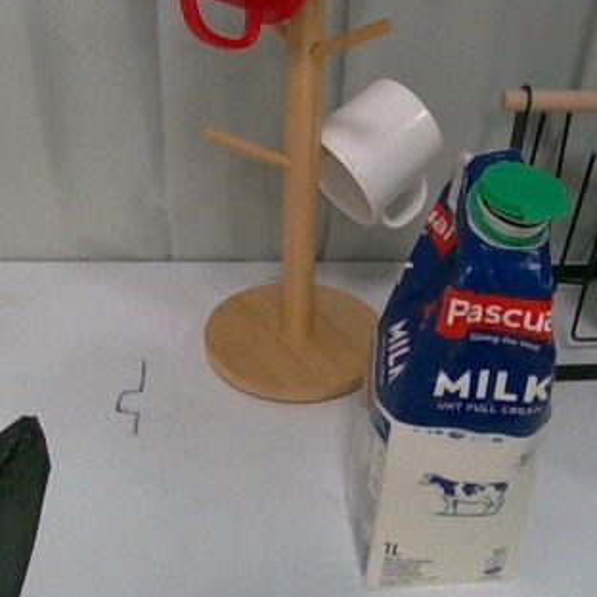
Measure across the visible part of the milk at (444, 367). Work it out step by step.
Real size ≈ 7.6 cm
Endpoints: (373, 351), (551, 393)
Size in pixels = √((551 − 373)² + (393 − 351)²) = 183 px
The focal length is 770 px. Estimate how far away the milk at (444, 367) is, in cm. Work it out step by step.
Depth = focal length × real size ÷ size in pixels = 770 × 7.6 ÷ 183 = 32.0 cm
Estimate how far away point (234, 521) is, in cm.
40.9
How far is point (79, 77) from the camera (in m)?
0.521
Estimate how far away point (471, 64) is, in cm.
52.2
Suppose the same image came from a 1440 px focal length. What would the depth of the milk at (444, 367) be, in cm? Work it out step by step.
Depth = focal length × real size ÷ size in pixels = 1440 × 7.6 ÷ 183 = 59.8 cm
